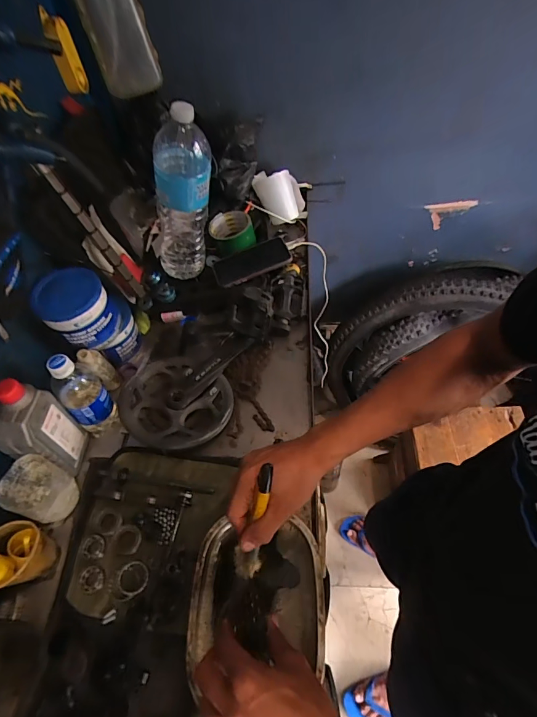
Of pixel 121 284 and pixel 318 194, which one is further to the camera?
pixel 318 194

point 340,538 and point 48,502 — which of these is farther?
point 340,538

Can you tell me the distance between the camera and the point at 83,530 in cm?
53.6

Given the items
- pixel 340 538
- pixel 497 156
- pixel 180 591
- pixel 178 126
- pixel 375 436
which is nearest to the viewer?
pixel 375 436

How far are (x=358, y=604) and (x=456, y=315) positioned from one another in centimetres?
91.6

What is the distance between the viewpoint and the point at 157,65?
39.2 centimetres

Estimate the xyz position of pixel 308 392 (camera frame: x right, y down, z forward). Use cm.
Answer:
(6.9, 5.8, 65.7)

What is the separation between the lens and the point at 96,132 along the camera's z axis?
755mm

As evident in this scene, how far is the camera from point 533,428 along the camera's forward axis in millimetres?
258

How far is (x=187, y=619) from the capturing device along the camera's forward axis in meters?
0.465

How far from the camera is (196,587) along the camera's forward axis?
461mm

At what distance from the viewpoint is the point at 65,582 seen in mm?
502

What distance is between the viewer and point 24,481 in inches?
20.83

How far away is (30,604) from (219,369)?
1.337ft

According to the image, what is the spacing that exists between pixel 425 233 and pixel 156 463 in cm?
93.5

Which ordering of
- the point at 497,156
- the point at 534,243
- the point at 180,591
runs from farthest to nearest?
the point at 534,243 > the point at 497,156 > the point at 180,591

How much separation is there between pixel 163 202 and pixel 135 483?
44.6 cm

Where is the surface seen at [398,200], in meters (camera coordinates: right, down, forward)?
(0.333, -0.406, 0.984)

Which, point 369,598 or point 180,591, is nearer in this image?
point 180,591

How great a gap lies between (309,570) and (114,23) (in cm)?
63.4

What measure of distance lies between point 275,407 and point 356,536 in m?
0.834

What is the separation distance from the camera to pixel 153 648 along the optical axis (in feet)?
1.496

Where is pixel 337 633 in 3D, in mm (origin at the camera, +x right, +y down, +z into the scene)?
(203, 812, 1127)
